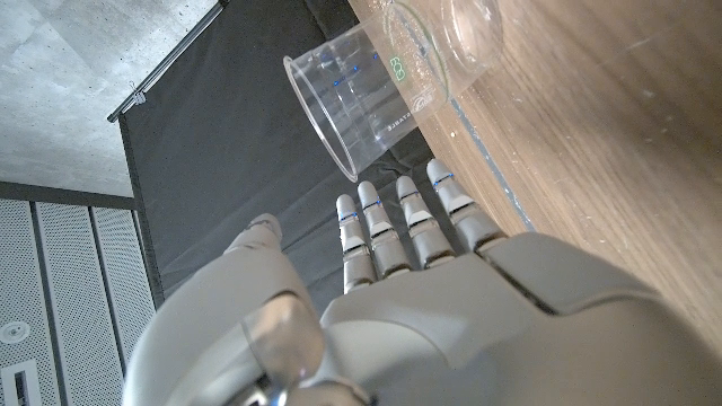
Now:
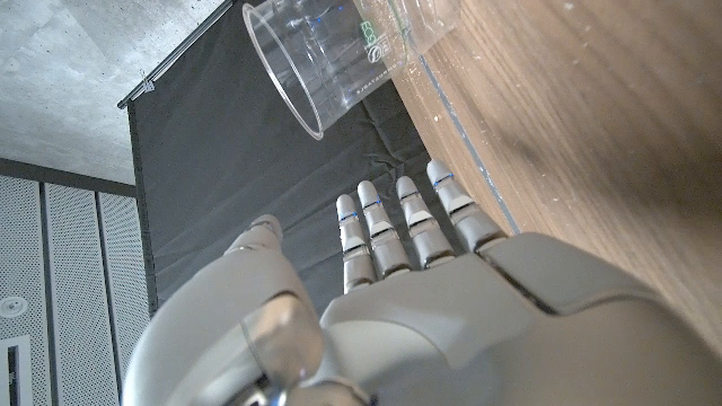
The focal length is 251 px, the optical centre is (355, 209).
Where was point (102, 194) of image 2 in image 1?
[96, 209]
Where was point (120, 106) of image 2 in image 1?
[110, 120]
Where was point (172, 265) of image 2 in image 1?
[180, 282]
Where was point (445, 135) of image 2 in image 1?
[461, 150]
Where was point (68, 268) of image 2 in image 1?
[68, 291]
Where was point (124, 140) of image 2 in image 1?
[115, 152]
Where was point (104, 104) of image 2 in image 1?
[93, 118]
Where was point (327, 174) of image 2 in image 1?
[334, 183]
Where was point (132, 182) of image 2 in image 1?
[128, 195]
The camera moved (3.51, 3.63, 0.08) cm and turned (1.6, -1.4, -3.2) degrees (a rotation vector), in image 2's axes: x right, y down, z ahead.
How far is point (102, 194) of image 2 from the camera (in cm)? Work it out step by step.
Same point in image 1: (96, 209)
Lens distortion: small
Corrected for the turn = (96, 209) rotated by (-1.6, 1.4, 3.2) degrees = (109, 202)
Disparity in y = 202 - 194 = 8 px, too small to triangulate
Depth ≈ 141.9 cm
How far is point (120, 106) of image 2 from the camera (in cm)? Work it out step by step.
Same point in image 1: (110, 120)
Lens distortion: small, but non-square pixels can throw off triangulation
Depth ≈ 100.4 cm
